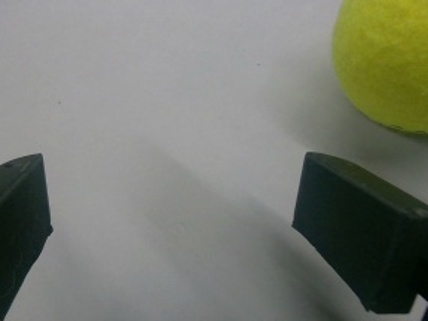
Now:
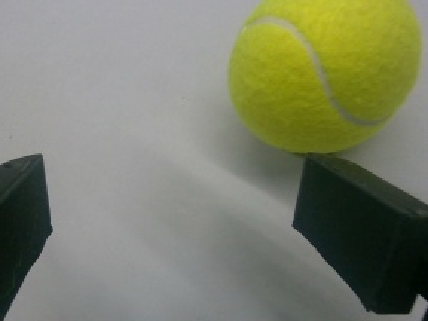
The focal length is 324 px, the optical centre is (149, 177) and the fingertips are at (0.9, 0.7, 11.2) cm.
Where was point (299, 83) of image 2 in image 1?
out of view
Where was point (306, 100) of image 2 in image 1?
out of view
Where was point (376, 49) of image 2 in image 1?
out of view
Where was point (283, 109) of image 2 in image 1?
[423, 72]
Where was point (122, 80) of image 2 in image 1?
[187, 43]
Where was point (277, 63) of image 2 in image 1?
[426, 9]
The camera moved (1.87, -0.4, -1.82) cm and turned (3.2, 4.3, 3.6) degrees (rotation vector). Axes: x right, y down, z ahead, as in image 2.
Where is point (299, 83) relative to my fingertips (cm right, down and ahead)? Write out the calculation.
In image 1: out of view, so can't triangulate
Depth ≈ 10.4 cm
Right of the camera = (x - centre x) × depth / focal length = (299 - 149) × 10.4 / 324 = 4.8 cm
Down from the camera = (y - centre y) × depth / focal length = (83 - 177) × 10.4 / 324 = -3.0 cm
Offset = (right, down, depth) - fingertips = (4.8, -3.0, 10.4) - (0.9, 0.7, 11.2) = (3.9, -3.7, -0.8) cm
Between the fingers? no
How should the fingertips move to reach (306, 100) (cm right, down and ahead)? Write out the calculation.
In image 1: out of view, so can't triangulate
Depth ≈ 10.5 cm
Right of the camera = (x - centre x) × depth / focal length = (306 - 149) × 10.5 / 324 = 5.1 cm
Down from the camera = (y - centre y) × depth / focal length = (100 - 177) × 10.5 / 324 = -2.5 cm
Offset = (right, down, depth) - fingertips = (5.1, -2.5, 10.5) - (0.9, 0.7, 11.2) = (4.2, -3.2, -0.7) cm
Between the fingers? no
